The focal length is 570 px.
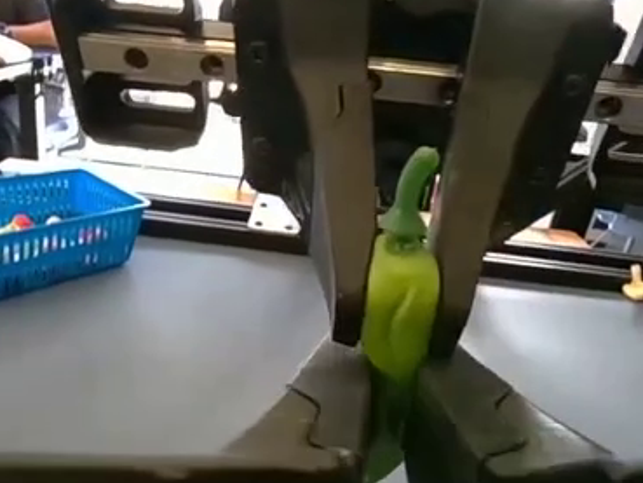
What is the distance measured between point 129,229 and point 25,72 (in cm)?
170.2

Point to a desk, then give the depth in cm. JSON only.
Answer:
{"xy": [11, 74], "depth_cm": 177.6}

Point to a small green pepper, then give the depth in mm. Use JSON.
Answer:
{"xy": [399, 299], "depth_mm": 83}

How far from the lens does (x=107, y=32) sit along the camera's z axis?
5.97 inches

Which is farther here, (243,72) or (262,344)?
(262,344)

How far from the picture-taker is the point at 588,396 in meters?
0.407

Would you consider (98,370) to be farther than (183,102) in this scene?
Yes

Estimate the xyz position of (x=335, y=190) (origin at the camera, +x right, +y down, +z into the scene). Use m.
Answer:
(0.002, -0.009, 0.097)

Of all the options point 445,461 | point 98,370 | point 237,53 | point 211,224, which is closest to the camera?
point 445,461

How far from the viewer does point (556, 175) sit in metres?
0.137

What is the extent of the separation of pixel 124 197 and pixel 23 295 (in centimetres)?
12.0

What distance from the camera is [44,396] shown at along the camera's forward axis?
335mm

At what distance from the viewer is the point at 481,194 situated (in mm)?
97

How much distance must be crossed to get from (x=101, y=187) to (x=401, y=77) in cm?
44.3

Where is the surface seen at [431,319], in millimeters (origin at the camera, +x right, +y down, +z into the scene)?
(16, 12, 84)

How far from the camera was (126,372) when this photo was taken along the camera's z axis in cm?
36.6

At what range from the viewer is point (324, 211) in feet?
0.314

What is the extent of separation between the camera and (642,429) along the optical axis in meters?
0.382

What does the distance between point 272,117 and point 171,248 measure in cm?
42.3
